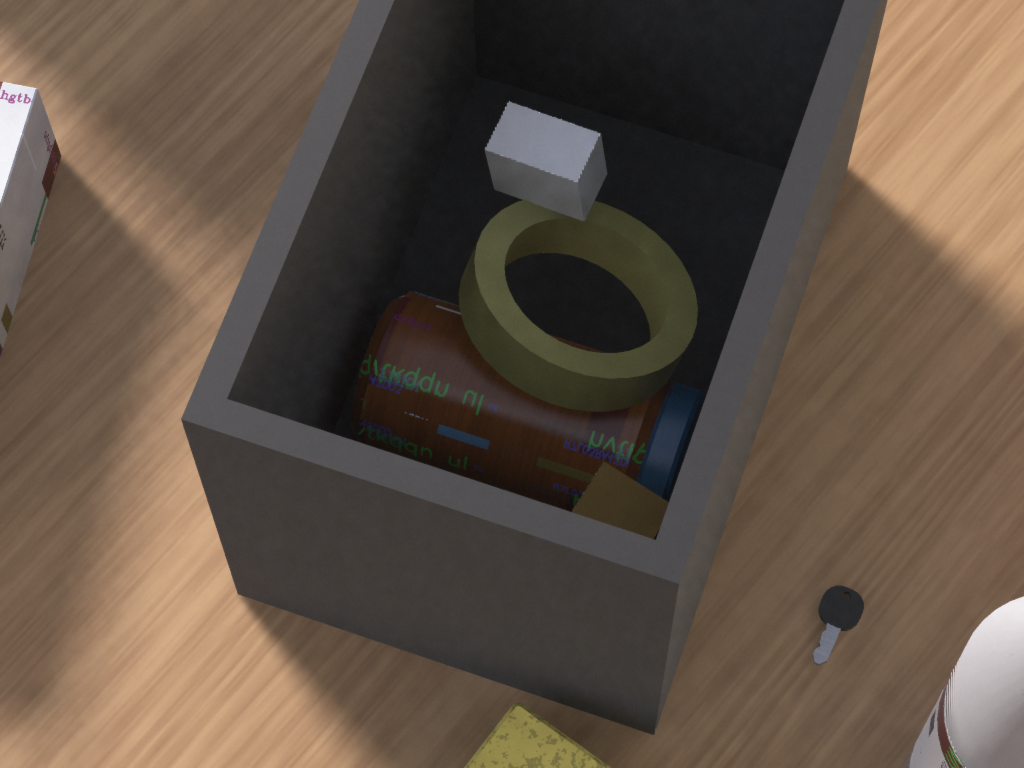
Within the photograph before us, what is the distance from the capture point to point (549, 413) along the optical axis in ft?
3.939

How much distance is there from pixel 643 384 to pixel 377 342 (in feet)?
0.399

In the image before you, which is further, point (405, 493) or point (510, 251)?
point (510, 251)

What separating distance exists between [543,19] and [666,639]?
0.331m

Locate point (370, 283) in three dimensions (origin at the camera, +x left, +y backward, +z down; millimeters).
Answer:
(65, -1252, -46)

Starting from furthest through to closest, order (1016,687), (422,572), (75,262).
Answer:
1. (75,262)
2. (422,572)
3. (1016,687)

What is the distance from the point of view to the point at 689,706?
48.41 inches

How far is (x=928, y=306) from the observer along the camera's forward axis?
4.272 feet

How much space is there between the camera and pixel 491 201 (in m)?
1.321

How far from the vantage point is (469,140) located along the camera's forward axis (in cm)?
133.3

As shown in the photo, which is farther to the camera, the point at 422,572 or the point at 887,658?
the point at 887,658

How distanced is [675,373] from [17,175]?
12.56 inches

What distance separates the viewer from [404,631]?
1.211 metres

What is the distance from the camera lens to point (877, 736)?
1.224m

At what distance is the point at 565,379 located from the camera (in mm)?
1171

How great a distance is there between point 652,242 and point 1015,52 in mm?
245

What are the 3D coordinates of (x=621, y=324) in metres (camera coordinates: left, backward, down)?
(-0.052, -1.296, -0.028)

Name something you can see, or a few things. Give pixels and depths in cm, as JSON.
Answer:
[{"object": "block", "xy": [546, 161], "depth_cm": 118.5}]
